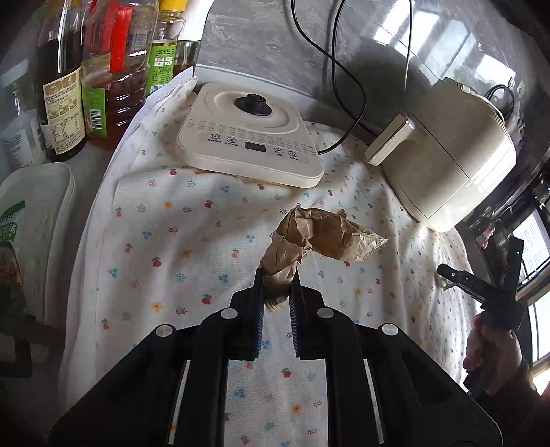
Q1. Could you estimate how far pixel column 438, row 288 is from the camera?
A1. The z-distance from the camera to pixel column 438, row 288 is 24.9 centimetres.

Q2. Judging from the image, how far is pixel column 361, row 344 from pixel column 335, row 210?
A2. A string stretched from pixel column 361, row 344 to pixel column 335, row 210 would measure 19.7 centimetres.

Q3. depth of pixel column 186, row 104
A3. Pixel column 186, row 104 is at a depth of 26.1 centimetres.

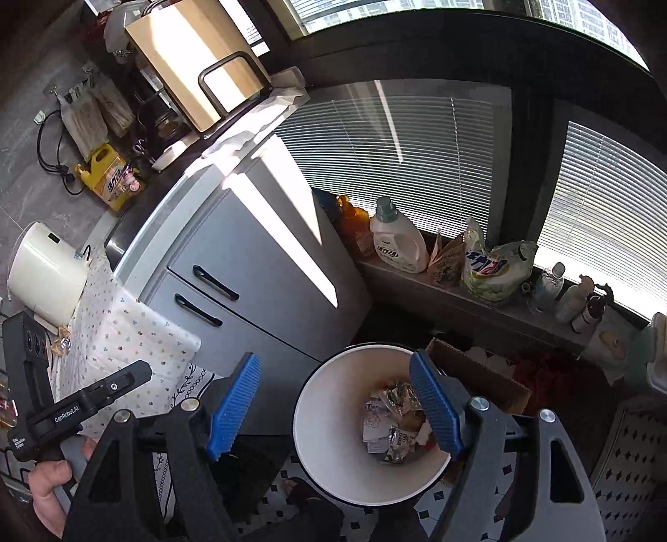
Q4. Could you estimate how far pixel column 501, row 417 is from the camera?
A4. The z-distance from the camera to pixel column 501, row 417 is 6.1 centimetres.

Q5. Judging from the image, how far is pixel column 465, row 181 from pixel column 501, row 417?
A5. A string stretched from pixel column 465, row 181 to pixel column 501, row 417 would measure 55.5 centimetres.

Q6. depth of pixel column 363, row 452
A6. Pixel column 363, row 452 is at a depth of 45.6 centimetres.

